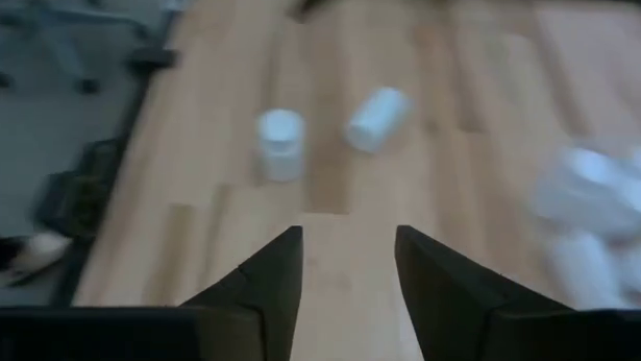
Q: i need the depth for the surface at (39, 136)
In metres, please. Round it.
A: 1.36 m.
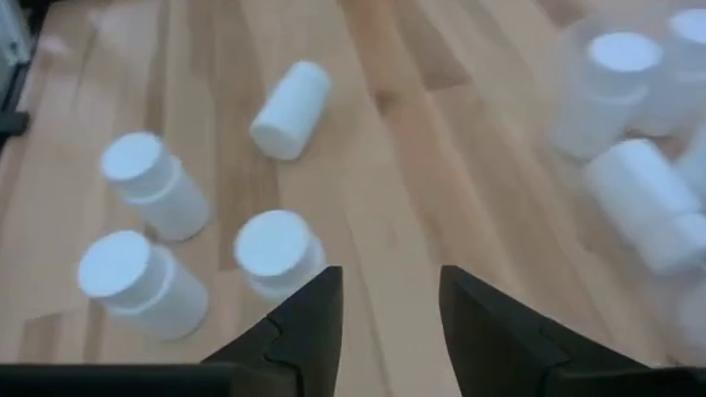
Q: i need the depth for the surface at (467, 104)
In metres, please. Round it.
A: 0.32 m.
